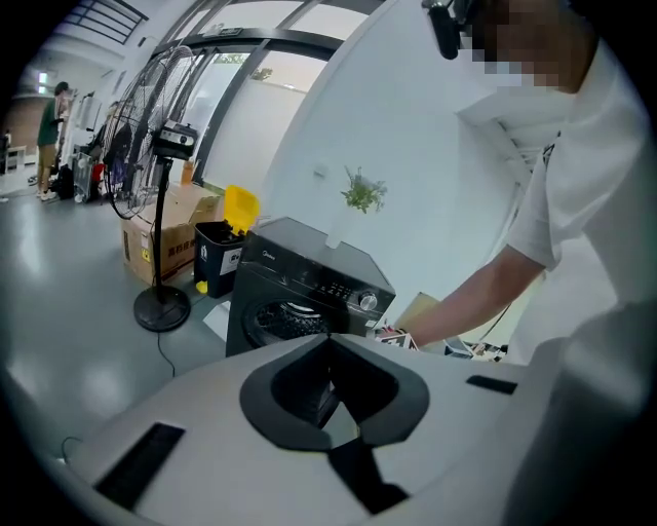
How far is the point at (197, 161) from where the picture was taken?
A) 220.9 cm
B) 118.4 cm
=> B
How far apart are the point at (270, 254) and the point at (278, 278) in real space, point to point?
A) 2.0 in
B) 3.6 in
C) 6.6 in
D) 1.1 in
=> B
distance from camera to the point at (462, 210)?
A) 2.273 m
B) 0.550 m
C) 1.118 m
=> C
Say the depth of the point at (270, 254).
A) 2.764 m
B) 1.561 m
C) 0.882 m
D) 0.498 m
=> D
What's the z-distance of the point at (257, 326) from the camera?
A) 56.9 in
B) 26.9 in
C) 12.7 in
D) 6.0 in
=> B
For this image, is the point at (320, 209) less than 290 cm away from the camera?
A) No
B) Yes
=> B
